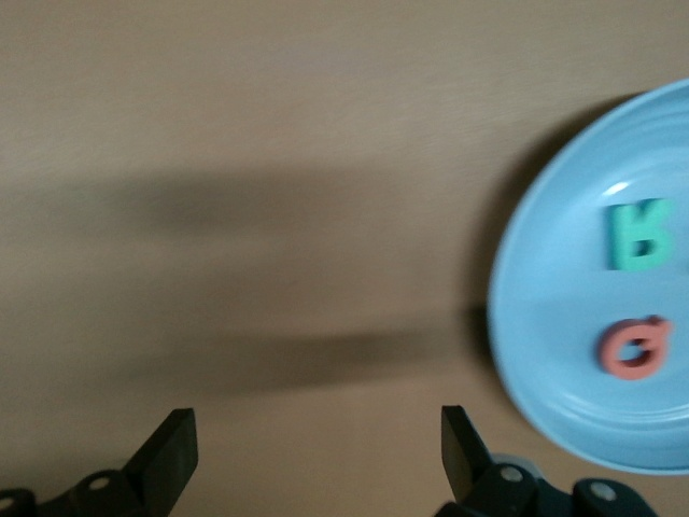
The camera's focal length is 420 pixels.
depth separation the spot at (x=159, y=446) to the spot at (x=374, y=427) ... 11.6 centimeters.
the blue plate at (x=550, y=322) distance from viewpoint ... 21.7 centimeters.
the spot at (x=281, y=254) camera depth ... 21.5 centimeters.
